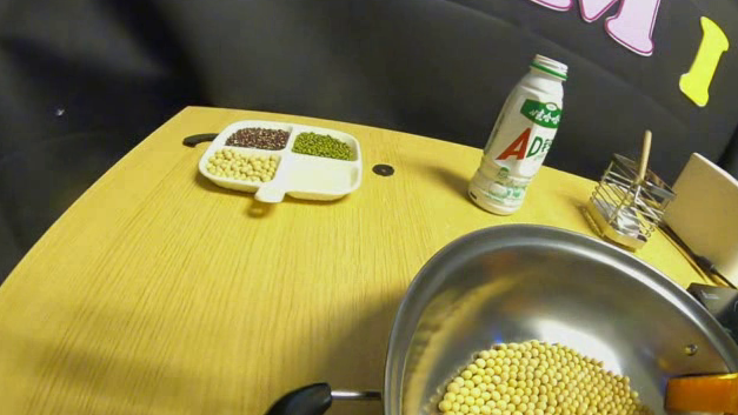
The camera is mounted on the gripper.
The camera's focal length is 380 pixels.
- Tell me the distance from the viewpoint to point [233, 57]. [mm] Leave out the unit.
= 512
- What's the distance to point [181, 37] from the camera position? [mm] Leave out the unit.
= 469
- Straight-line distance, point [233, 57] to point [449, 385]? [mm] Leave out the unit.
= 560
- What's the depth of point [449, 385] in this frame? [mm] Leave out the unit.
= 186
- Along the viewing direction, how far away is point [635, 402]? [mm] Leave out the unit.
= 190
